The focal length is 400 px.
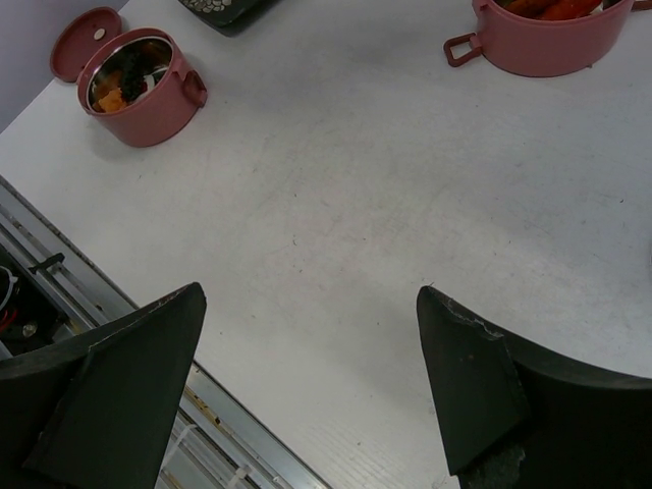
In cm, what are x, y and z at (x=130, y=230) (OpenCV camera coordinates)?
(-24.0, -2.4, 48.8)

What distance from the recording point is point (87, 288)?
18.96 inches

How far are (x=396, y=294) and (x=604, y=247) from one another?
0.602ft

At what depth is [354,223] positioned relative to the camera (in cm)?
41.2

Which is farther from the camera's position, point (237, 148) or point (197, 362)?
point (237, 148)

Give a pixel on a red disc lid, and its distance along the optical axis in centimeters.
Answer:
[82, 36], 66.4 centimeters

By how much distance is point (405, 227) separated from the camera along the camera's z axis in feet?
1.299

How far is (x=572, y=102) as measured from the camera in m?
0.400

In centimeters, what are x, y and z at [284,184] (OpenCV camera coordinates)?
(-4.7, -7.4, 45.3)

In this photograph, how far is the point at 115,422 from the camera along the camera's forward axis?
88 millimetres

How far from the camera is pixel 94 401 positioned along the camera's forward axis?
0.262 ft

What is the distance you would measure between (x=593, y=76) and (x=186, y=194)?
1.525ft

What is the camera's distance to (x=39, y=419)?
0.065 metres

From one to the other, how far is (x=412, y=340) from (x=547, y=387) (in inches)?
11.78

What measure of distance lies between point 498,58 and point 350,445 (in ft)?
1.370

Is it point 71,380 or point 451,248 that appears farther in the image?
point 451,248

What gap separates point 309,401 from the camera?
1.173ft

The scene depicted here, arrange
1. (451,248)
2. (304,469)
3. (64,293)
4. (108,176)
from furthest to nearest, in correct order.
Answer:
(108,176) → (64,293) → (451,248) → (304,469)
